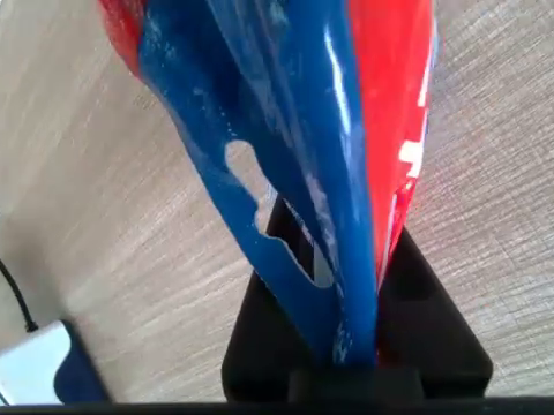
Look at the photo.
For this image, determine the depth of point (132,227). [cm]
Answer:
26.8
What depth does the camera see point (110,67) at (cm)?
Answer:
25.4
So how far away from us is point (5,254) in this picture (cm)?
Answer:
38.6
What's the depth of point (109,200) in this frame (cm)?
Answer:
27.8
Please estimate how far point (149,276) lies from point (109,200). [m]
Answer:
0.064
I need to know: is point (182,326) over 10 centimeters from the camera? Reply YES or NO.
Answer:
YES
